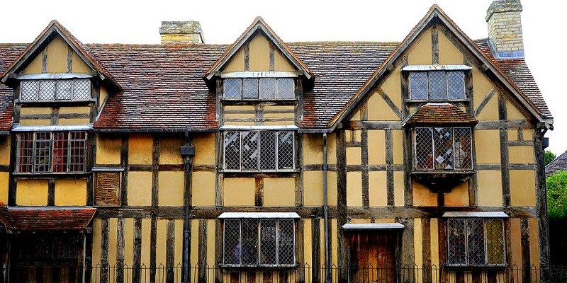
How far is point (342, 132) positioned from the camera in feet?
56.6

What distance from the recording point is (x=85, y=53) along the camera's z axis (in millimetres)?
17281

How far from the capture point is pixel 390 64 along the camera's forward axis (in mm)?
17219

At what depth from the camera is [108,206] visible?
17.1 metres

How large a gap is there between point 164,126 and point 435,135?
315 inches

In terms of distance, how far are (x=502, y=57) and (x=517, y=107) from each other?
337 centimetres

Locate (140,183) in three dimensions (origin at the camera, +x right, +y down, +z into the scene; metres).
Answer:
(-4.30, 1.27, 17.27)

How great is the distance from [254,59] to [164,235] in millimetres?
5963

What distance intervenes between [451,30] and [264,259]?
885 cm

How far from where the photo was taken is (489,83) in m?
17.3

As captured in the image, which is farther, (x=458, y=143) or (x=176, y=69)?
(x=176, y=69)

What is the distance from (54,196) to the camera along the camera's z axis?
17.1m

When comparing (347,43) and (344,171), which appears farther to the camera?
(347,43)

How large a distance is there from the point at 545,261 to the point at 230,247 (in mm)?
9084

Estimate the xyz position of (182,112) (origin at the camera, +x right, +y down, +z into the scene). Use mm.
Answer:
(-3137, -892, 17812)

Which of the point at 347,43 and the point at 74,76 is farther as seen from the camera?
the point at 347,43

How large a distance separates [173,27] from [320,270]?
11.3 m

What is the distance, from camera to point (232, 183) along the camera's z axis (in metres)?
17.2

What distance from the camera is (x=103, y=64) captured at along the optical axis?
19.9 m

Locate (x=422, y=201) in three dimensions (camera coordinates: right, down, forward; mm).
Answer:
(4089, 1788, 16922)

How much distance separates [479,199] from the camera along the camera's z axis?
55.3 ft
